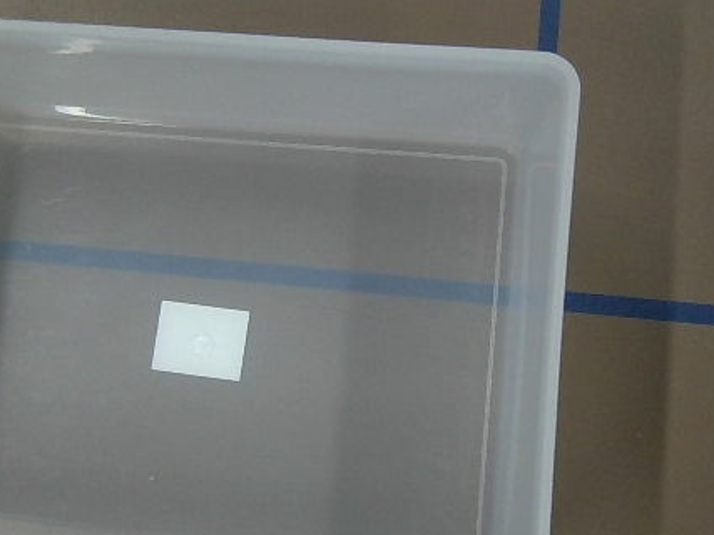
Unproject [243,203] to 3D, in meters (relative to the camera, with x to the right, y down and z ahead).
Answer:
(-0.057, -0.032, 0.395)

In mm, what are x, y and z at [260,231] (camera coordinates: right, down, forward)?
(-48, -18, 393)

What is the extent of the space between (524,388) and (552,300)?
2.15 inches

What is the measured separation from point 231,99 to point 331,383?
0.470ft

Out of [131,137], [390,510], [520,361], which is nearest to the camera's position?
[520,361]

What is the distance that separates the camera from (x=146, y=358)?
1.284 feet

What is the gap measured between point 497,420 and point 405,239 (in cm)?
9.9

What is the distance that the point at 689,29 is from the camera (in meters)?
0.386

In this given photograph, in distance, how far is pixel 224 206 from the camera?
396mm

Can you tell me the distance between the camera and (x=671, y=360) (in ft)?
1.214

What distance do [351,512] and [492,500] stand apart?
6.8 centimetres

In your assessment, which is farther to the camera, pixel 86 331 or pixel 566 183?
pixel 86 331

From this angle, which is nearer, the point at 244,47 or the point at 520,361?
the point at 244,47

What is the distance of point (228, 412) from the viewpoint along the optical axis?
38.5 cm

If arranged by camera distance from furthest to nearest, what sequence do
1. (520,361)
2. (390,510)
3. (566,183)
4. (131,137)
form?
(131,137), (390,510), (520,361), (566,183)

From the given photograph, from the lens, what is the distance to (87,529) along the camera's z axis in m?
0.385

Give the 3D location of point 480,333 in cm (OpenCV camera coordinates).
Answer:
(6.1, 3.2, 37.9)

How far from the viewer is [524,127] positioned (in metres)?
0.355

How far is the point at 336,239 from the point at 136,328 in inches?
4.31

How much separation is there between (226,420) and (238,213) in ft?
0.339

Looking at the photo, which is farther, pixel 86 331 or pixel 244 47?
pixel 86 331

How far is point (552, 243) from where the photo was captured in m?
0.289

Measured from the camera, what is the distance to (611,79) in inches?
15.22
